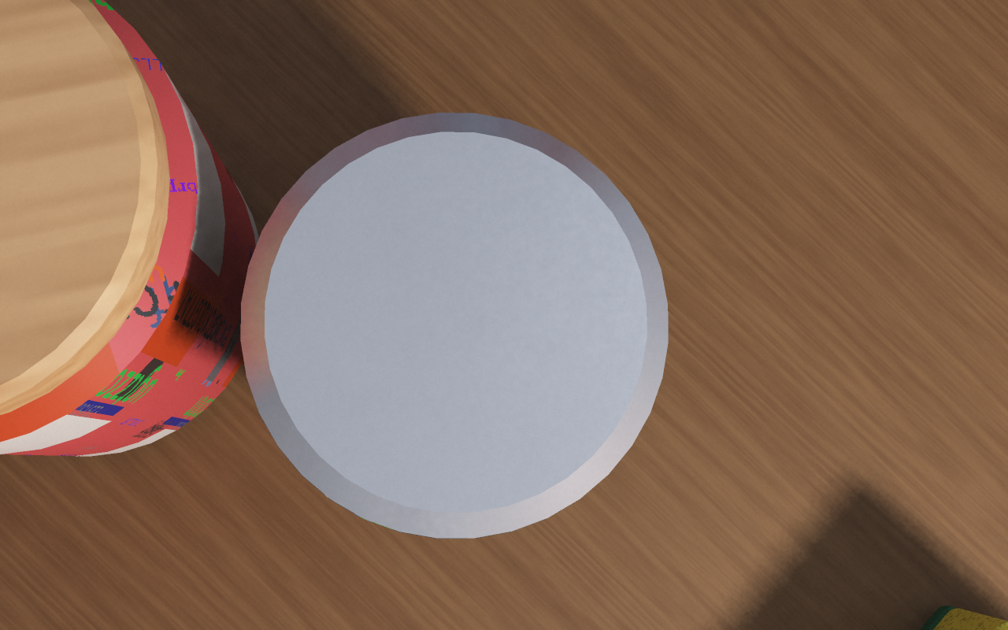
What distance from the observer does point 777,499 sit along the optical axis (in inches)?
13.46

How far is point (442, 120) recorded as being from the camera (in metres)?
0.224

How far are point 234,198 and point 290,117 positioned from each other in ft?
0.198

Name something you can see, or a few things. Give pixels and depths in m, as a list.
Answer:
- can (454,325): 0.219 m

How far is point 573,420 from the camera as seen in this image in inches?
8.60

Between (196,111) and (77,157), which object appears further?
(196,111)

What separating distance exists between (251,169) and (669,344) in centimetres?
10.7

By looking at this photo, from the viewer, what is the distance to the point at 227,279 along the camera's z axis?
10.75 inches

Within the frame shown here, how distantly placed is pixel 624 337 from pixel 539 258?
0.018m

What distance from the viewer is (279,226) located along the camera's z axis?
0.220 metres

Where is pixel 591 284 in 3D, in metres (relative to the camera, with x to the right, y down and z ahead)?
(0.013, -0.005, 0.221)

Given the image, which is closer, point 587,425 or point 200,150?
point 587,425

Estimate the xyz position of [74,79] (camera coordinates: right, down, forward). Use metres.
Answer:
(-0.062, -0.034, 0.209)

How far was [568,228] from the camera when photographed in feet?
0.726

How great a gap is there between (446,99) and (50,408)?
151 mm

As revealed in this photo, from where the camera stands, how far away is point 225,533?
0.333 meters

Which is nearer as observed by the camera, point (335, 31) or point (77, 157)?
point (77, 157)

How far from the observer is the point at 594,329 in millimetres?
220
